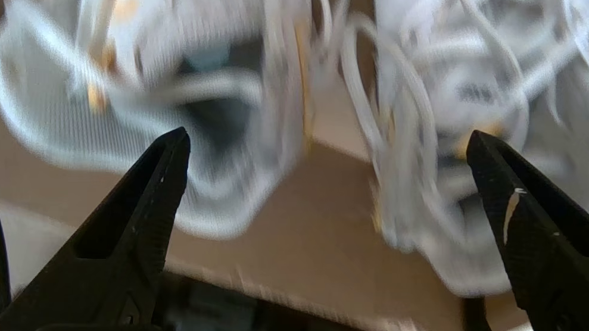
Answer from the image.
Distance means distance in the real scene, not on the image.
How far apart, point to point, are point 37,206 and point 502,4?
Answer: Approx. 227 mm.
Where along the depth axis is point 254,272, counting from the camera?
Answer: Approx. 206 mm.
point 232,243 further than 400 mm from cam
Answer: Nope.
If you stretched a string from point 333,305 straight to point 232,243, how long would it be?
Answer: Approx. 65 mm.
Give the depth of point 392,258 relative to the camera.
Answer: Approx. 249 mm.
Could you estimate how far point 37,206 is from the camera?
Answer: Approx. 177 mm.
